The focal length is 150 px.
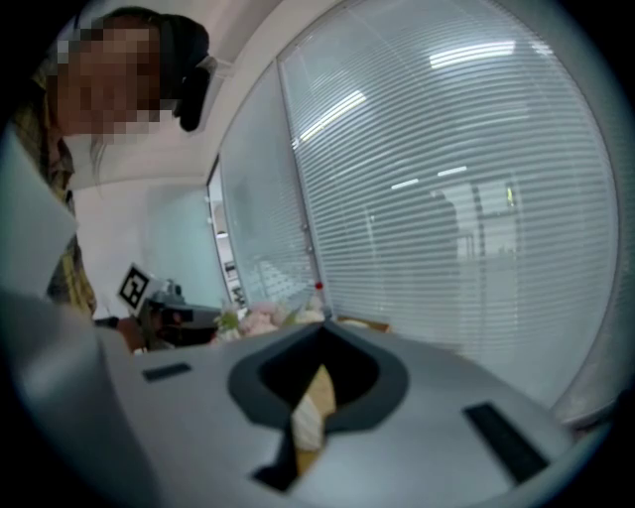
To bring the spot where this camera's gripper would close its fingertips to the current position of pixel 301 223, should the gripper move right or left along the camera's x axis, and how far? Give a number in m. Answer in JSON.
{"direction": "left", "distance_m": 0.077}

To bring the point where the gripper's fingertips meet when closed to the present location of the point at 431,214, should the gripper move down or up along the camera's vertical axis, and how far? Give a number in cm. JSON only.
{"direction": "up", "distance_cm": 14.9}

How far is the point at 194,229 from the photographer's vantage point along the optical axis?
5.946ft

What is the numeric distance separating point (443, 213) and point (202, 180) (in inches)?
115.87

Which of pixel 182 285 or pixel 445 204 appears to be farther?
pixel 182 285

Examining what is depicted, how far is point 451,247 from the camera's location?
0.31 m

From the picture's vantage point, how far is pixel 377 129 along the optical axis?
0.37m

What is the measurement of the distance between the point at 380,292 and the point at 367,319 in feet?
0.40

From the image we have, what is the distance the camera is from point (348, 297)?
56.8 centimetres

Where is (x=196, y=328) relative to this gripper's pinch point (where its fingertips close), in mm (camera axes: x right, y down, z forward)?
(-173, 60, 61)

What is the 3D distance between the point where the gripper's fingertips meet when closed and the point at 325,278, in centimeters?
52.7

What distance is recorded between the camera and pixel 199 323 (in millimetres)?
168

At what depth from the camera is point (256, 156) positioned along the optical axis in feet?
2.72

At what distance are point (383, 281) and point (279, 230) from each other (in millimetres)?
566

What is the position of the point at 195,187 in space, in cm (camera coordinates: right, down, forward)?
(-194.6, -101.3, 184.4)

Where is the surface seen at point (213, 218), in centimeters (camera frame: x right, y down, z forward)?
(-165.3, -51.0, 202.0)

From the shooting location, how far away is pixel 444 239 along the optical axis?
0.32 meters

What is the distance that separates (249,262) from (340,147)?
102.2 cm

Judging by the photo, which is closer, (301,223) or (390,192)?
(390,192)

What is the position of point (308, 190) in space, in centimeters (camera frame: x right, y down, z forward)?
(-5.1, -26.4, 61.3)

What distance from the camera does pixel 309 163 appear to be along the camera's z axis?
57.6cm

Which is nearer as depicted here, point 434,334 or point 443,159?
point 443,159

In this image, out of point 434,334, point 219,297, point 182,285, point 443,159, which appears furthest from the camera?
point 219,297

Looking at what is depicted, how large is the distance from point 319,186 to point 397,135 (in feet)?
1.07

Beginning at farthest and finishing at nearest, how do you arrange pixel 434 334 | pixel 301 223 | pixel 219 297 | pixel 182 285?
pixel 219 297, pixel 182 285, pixel 301 223, pixel 434 334

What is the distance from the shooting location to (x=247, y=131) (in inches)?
34.43

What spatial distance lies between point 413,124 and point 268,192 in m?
0.74
